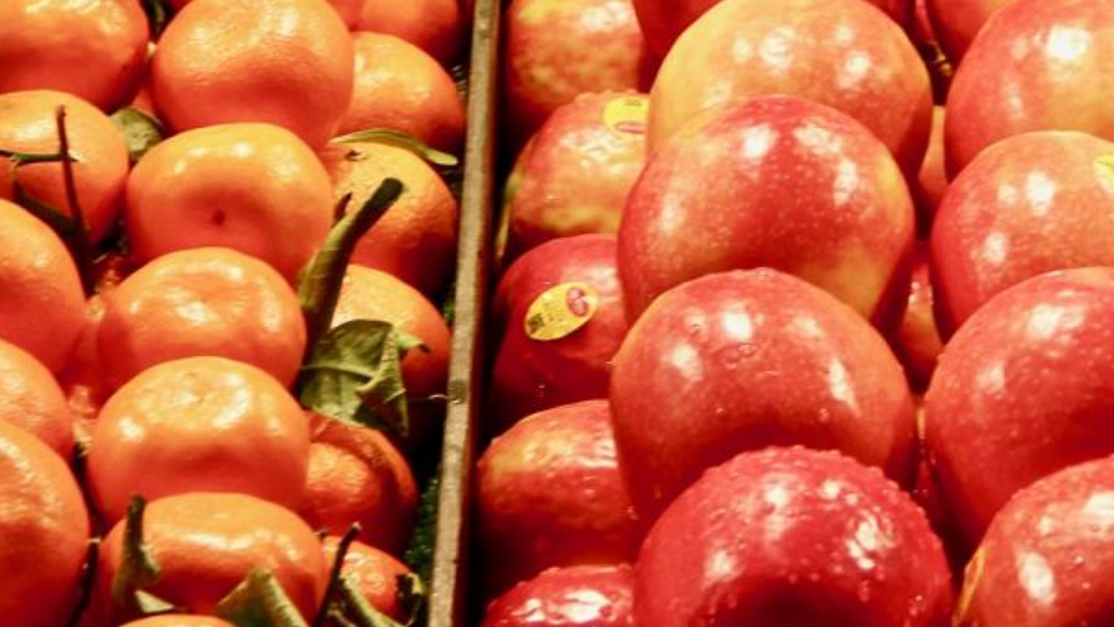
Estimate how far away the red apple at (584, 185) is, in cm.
217.0
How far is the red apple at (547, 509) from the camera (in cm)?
188.4
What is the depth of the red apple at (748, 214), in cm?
183.7
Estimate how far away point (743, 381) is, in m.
1.697
